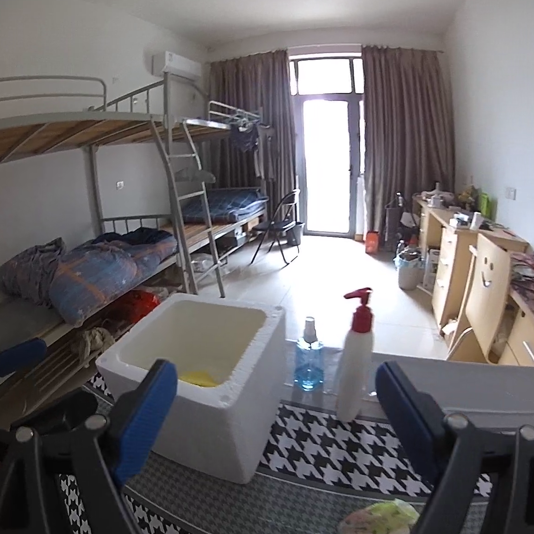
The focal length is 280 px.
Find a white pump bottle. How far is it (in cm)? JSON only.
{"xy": [355, 369], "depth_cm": 33.0}
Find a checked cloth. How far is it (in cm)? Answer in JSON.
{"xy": [344, 443], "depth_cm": 33.3}
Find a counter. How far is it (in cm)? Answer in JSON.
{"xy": [483, 379], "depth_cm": 39.8}
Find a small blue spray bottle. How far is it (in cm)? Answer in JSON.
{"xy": [308, 365], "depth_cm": 42.0}
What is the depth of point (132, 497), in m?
0.248
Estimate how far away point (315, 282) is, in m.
2.584
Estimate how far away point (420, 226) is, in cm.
260.4
